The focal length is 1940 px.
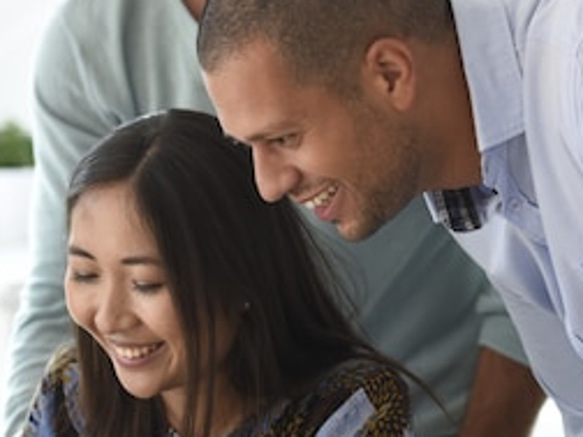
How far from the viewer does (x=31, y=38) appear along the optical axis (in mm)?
4236

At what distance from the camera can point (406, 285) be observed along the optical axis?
218 cm

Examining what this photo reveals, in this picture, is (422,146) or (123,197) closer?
(422,146)

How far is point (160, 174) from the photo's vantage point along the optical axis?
1.90 meters

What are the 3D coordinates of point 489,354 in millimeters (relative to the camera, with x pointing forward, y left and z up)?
(2146, -218, -150)

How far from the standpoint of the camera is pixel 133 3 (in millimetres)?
2239

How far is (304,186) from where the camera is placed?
60.6 inches

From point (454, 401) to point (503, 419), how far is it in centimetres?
10

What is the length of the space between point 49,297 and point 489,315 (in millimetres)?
500

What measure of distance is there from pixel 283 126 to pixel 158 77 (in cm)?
74

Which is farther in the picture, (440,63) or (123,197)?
(123,197)

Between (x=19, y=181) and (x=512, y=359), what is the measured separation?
81.7 inches

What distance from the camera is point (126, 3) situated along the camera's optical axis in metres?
2.23

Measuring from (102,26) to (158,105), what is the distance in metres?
0.11

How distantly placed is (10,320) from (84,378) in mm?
1544

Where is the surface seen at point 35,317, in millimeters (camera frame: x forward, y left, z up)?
(2222, 294, -114)

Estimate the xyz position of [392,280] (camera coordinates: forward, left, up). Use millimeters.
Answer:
(2170, -112, -70)

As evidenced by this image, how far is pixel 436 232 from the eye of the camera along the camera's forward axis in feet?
7.17

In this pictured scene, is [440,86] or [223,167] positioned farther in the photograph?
[223,167]

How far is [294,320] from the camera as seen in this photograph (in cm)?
192

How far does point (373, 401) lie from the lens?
1850 mm
